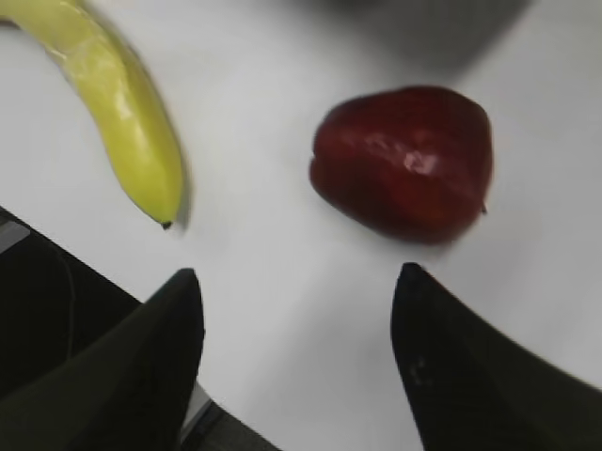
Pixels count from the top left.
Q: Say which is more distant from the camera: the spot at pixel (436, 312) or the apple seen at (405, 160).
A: The apple seen at (405, 160).
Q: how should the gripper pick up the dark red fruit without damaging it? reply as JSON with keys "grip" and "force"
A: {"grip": "fingers on opposite sides, around the middle", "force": "gentle but firm enough not to slip"}
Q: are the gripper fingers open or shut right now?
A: The gripper fingers are open, with a gap between them.
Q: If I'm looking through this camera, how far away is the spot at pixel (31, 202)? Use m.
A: 0.294m.
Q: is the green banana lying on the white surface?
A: Yes, but it's yellow, not green.
